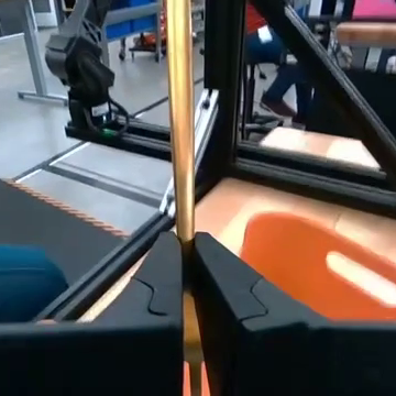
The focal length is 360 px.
how far away is pixel (263, 244) from the gold fork located at (180, 131)
0.180 m.

how far away is the gold fork located at (180, 131) from the camera in this shot
0.098 m.

From where this photo was taken, how far away is pixel (142, 97)?
3.478 m.

How far does pixel (263, 244) lie from the point of view of this shot?
0.262 m.

Estimate the distance from the camera to pixel (245, 23).
0.400 m.

Guess how far pixel (43, 16) is from the lens.
4.735 m.

Depth reading at pixel (376, 45)?
1.444 m.

